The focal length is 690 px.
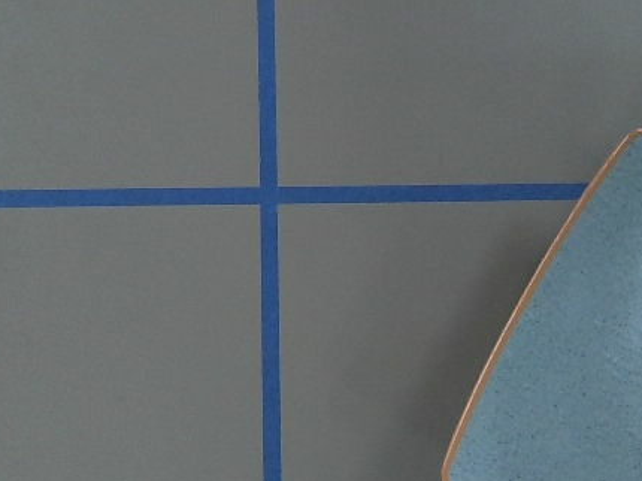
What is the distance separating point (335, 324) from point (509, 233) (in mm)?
116

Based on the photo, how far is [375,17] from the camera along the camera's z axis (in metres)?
0.420

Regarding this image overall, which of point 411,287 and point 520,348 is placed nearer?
point 520,348

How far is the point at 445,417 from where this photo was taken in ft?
1.293

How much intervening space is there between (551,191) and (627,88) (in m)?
0.080

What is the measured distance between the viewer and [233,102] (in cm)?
41.2

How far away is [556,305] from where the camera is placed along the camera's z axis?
13.57 inches

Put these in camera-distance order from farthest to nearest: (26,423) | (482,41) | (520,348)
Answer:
(482,41)
(26,423)
(520,348)

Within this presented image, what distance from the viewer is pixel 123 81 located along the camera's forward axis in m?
0.412

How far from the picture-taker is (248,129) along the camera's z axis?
41.1 cm

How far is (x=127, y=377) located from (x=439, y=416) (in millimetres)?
179

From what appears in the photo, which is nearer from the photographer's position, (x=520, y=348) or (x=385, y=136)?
(x=520, y=348)

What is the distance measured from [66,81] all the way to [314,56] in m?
0.145

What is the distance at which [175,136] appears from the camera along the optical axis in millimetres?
410

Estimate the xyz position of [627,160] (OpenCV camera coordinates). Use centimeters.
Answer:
(15.4, -4.0, 34.6)

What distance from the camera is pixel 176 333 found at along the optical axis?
0.397m

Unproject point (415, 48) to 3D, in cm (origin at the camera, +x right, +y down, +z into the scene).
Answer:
(5.7, -11.5, 41.8)

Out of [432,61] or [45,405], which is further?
[432,61]

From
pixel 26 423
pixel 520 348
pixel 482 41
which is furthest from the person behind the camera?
pixel 482 41

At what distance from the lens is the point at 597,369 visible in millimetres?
353

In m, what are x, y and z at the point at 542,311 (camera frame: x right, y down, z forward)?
(0.111, 0.035, 0.342)

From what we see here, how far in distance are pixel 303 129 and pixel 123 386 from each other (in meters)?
0.181

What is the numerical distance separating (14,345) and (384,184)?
0.231 m
